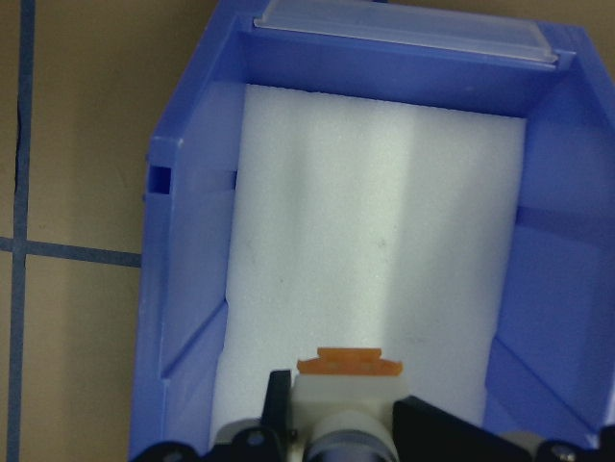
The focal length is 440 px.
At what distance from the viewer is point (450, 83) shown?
0.257m

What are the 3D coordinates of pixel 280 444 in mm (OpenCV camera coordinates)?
(-8, 54, 113)

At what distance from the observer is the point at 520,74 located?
0.796 ft

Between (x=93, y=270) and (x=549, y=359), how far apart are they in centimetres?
29.8

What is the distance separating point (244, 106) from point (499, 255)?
190 mm

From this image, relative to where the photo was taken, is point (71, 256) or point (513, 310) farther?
point (71, 256)

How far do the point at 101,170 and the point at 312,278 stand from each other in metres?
0.166

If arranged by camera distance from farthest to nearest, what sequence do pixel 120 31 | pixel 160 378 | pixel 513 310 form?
pixel 120 31, pixel 513 310, pixel 160 378

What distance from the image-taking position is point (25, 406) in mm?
333

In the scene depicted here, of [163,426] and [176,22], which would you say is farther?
[176,22]

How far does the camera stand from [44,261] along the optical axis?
0.320 meters

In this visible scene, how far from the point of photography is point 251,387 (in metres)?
0.302

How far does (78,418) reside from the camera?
1.092 ft

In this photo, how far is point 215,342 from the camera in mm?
274

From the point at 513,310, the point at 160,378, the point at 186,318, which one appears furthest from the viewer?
the point at 513,310

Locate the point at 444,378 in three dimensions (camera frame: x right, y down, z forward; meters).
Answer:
(0.090, 0.100, 0.300)

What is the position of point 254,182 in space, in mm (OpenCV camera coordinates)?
(-37, -31, 288)

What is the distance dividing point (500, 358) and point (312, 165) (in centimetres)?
17.2

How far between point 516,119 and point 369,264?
130 millimetres

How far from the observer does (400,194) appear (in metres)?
0.288

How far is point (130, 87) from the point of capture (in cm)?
30.4

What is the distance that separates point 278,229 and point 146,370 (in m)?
0.129

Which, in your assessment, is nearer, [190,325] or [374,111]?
[190,325]
